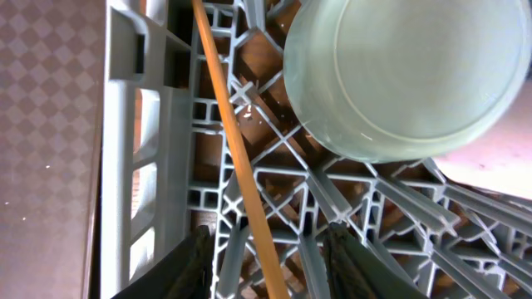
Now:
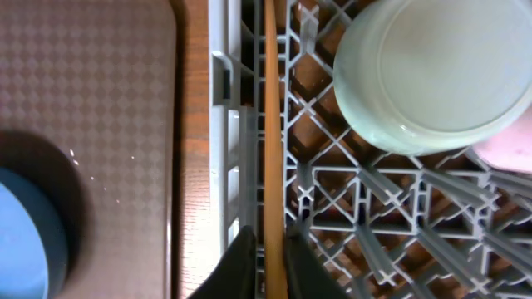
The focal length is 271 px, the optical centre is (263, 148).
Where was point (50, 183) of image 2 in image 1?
out of view
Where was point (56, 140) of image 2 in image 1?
out of view
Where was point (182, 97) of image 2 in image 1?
hidden
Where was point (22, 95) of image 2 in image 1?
out of view
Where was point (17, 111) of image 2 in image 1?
out of view
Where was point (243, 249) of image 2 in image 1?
on the gripper
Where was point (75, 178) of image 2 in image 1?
out of view
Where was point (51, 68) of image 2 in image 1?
out of view
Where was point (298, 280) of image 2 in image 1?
on the gripper
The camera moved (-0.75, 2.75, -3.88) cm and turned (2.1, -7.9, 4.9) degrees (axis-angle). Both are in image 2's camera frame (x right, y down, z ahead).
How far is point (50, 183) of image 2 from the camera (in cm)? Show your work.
Match in image 1: out of view, so can't triangulate
Depth ≈ 29.9 cm
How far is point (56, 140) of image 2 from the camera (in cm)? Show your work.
Match in image 1: out of view, so can't triangulate
Depth ≈ 29.3 cm
